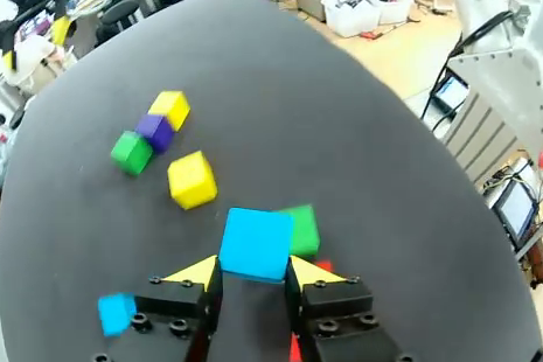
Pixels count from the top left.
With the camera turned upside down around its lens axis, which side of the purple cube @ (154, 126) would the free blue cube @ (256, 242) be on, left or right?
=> Left
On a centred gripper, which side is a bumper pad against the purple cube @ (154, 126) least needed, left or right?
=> Right
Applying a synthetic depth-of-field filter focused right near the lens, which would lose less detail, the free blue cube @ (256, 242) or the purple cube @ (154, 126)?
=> The free blue cube
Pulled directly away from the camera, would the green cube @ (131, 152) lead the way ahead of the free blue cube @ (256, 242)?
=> Yes
